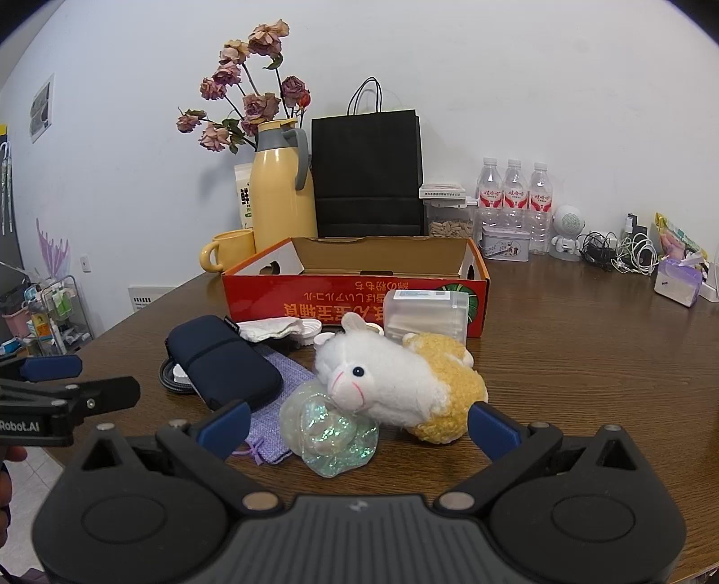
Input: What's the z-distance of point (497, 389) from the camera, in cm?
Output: It's roughly 28.6 cm from the lens.
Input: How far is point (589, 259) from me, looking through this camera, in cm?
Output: That's 66.3 cm.
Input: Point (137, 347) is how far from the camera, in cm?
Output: That's 38.8 cm.
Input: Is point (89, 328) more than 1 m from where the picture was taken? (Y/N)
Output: Y
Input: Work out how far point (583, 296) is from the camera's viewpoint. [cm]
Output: About 47.8 cm.
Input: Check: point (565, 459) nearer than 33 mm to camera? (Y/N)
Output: N
